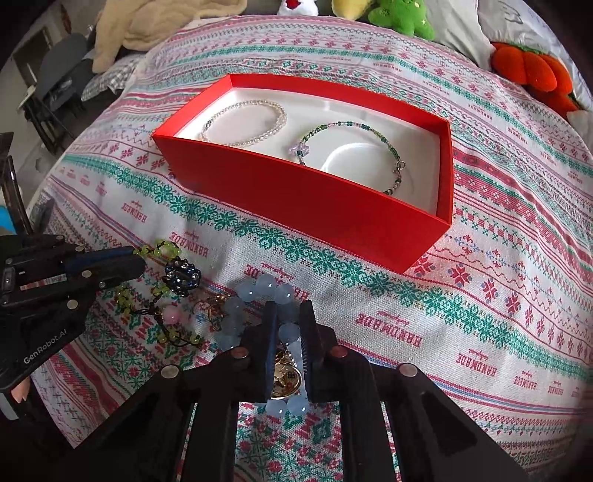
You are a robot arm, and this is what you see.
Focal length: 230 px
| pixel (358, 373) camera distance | 6.5 centimetres |
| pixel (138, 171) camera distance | 17.4 centimetres |
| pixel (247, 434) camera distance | 9.5 centimetres |
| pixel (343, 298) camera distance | 12.1 centimetres |
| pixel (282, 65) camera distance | 21.5 centimetres |
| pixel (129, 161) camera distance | 17.8 centimetres |
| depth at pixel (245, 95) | 15.7 centimetres |
